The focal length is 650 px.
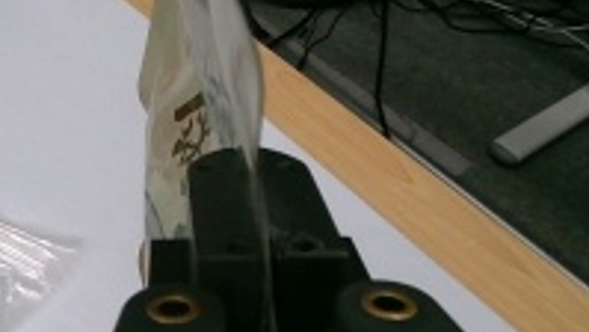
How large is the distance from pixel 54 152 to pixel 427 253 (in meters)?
0.24

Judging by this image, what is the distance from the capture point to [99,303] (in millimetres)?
326

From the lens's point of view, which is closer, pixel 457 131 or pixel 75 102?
pixel 75 102

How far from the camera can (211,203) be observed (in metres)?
0.09

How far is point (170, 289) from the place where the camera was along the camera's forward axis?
7.2cm

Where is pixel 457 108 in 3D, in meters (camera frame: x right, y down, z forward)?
(0.378, -0.138, 1.612)

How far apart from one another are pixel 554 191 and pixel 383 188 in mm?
1143

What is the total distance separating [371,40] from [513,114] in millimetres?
393

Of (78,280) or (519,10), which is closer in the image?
(78,280)

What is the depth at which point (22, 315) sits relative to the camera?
310mm

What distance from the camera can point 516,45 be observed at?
1.84 m

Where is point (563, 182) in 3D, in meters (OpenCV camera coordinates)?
(0.571, 0.034, 1.499)

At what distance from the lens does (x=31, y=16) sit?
0.48 meters

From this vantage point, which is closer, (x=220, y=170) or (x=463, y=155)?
(x=220, y=170)

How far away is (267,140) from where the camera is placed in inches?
17.18

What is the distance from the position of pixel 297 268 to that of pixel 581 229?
1.46 meters

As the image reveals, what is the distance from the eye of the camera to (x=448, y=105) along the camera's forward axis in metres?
1.62

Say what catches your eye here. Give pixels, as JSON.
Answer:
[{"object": "packet", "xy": [193, 51]}]
